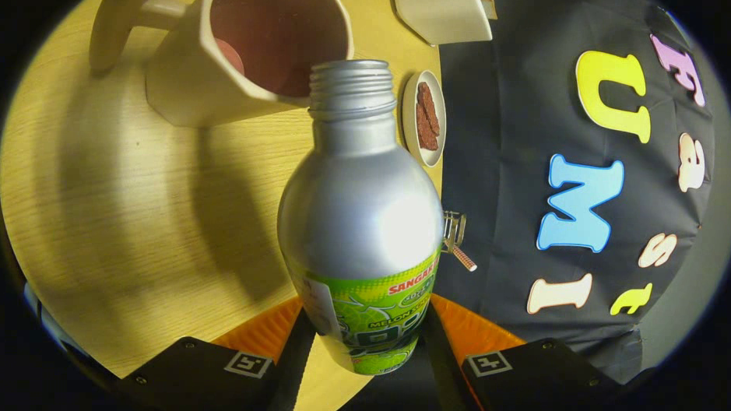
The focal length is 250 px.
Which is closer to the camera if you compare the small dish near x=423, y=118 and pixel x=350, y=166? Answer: pixel x=350, y=166
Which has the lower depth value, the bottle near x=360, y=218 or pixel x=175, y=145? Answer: the bottle near x=360, y=218
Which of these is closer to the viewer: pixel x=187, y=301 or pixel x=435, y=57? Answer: pixel x=187, y=301
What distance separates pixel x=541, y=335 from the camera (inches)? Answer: about 25.8 inches
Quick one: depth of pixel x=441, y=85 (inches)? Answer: about 26.4 inches
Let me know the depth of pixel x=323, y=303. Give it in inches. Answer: about 3.6 inches
